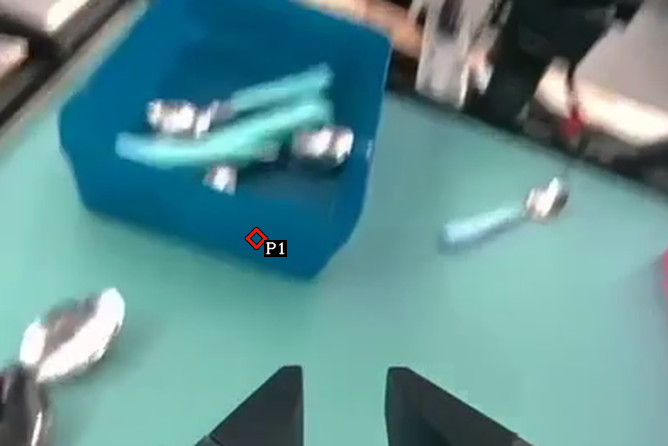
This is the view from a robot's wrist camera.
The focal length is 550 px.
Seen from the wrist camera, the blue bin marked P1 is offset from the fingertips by 3.5 centimetres left.
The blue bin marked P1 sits 33.7 centimetres from the camera.
